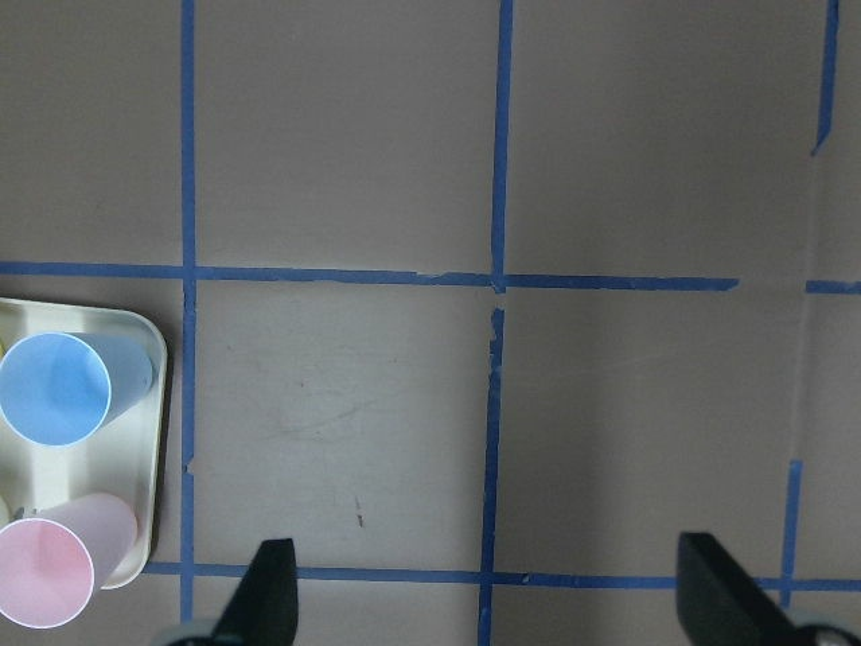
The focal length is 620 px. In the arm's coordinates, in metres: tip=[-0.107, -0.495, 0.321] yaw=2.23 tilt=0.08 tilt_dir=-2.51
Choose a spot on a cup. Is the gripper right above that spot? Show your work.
Cup: at (61, 552)
Spot straight below the gripper: (453, 385)
Offset right in the picture ≈ -0.297 m
Offset up in the picture ≈ -0.118 m
Picture right, in the arm's axes = (cos(yaw), sin(yaw)) = (cos(2.23), sin(2.23)) = (-0.612, 0.790)
Picture up, in the arm's axes = (-sin(yaw), cos(yaw)) = (-0.790, -0.612)
Move = offset right · picture right + offset up · picture up = -0.297 · (-0.612, 0.790) + (-0.118) · (-0.790, -0.612) = (0.275, -0.162) m
New position = tip + move = (-0.107, -0.495) + (0.275, -0.162) = (0.168, -0.657) m
Length of the move = √(0.275² + (-0.162)²) = 0.319 m
Lined up (within 0.02 m)? 0.319 ≥ 0.02, so no
